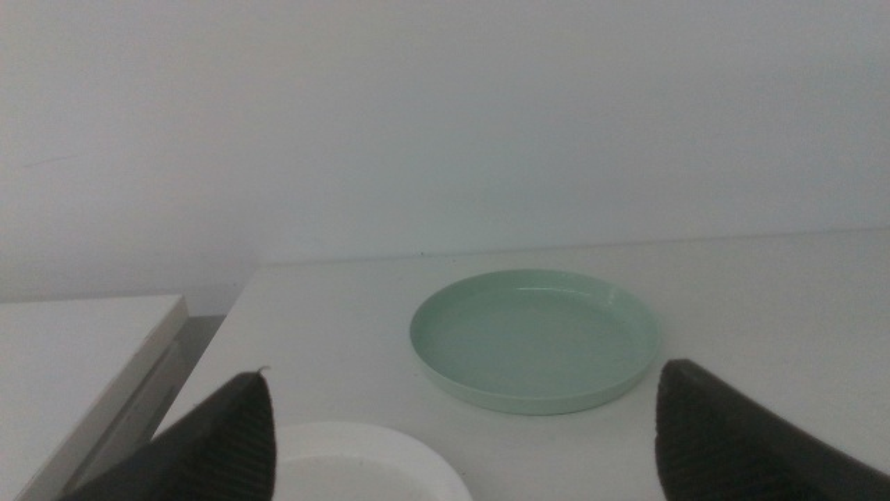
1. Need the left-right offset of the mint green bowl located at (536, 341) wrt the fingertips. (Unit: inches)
For the mint green bowl located at (536, 341): 2.6 in right.
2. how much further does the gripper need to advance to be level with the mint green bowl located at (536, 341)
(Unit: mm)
Roughly 326 mm ahead of the tips.
